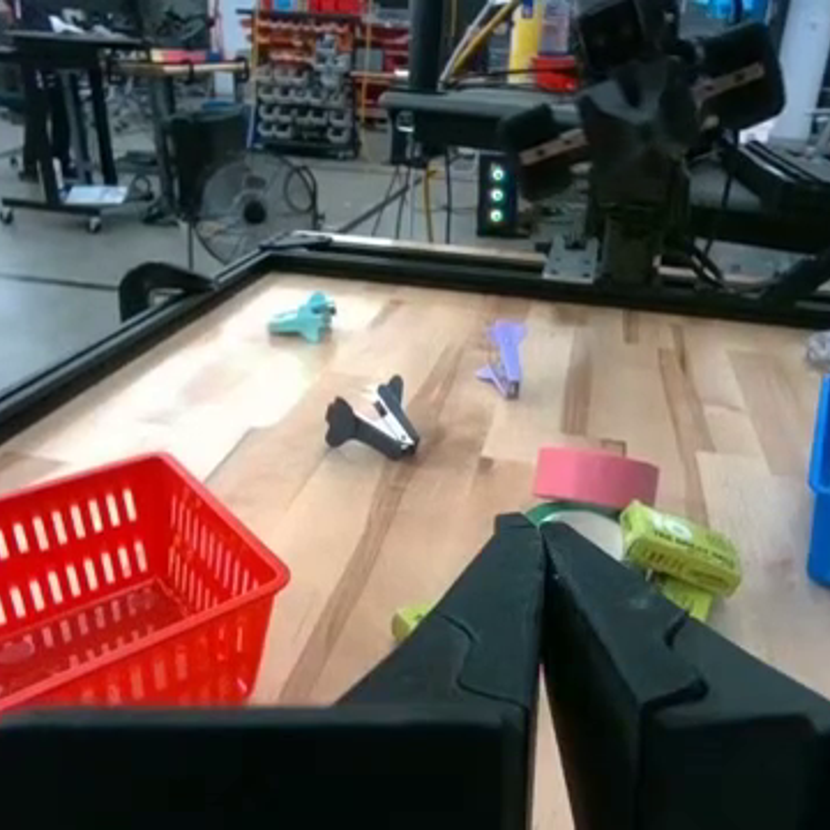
Give the horizontal offset in the image from the fingertips to the pink tape roll. Reply in plain English.
Best guess: 4.5 cm right.

distance camera the pink tape roll
Reply in plain English.
It's roughly 34.8 cm from the lens.

